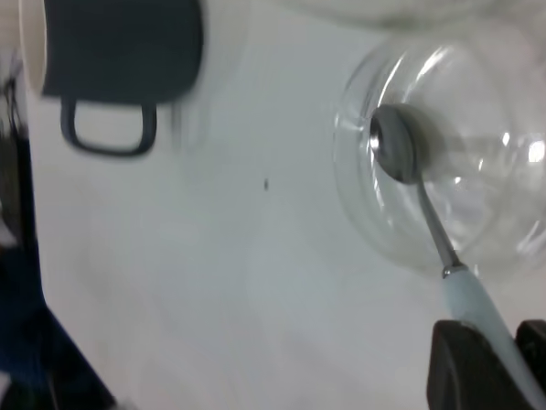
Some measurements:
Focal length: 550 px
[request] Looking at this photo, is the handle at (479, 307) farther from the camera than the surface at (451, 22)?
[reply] No.
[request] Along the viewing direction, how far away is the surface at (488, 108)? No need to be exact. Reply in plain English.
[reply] The surface at (488, 108) sits about 175 mm away.
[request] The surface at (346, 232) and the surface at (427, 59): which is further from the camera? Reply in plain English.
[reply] The surface at (346, 232) is the farther one.
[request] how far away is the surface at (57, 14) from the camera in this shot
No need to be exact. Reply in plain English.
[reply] Estimated at 281 mm.
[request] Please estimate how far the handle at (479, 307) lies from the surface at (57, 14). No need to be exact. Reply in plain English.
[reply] About 249 mm.
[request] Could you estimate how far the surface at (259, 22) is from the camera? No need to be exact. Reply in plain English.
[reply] 281 mm or so.
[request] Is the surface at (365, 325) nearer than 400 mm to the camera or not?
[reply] Yes.
